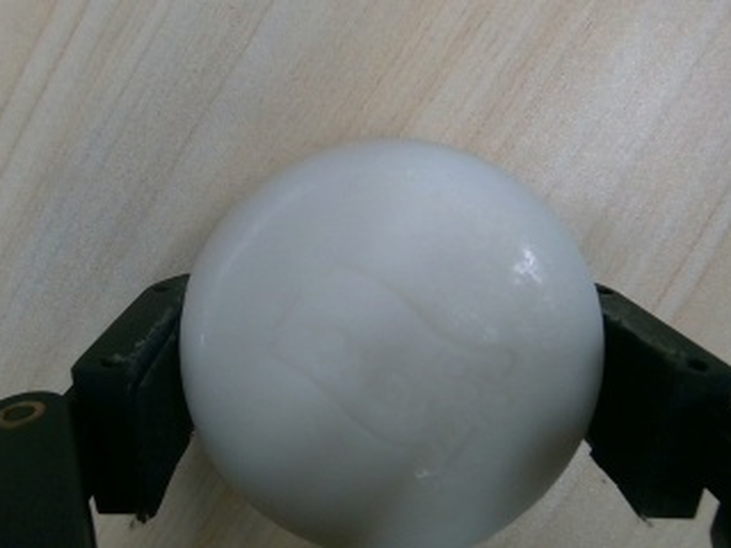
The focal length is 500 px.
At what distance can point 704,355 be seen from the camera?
7.2cm

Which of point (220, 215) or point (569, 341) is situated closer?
point (569, 341)

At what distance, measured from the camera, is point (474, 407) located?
0.07m

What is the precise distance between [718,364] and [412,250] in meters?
0.04

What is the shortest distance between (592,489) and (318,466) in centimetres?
7.5

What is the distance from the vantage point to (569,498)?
11.3cm

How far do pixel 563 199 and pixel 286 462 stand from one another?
0.256 feet

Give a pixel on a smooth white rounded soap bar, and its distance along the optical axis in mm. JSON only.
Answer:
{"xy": [394, 343], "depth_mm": 68}

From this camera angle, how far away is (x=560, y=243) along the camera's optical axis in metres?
0.07

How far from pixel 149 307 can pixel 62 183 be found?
0.04m

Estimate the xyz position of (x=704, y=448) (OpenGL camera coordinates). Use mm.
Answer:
(46, -24, -71)

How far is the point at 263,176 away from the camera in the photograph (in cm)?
10.3

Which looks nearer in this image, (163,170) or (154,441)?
(154,441)

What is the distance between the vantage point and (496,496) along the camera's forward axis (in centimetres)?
7.2

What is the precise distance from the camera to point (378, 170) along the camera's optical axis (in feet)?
0.24

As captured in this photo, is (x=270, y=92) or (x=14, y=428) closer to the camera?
(x=14, y=428)

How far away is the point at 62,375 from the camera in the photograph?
0.10 meters

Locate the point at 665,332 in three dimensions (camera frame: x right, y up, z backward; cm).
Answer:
(4.5, -0.9, -7.7)
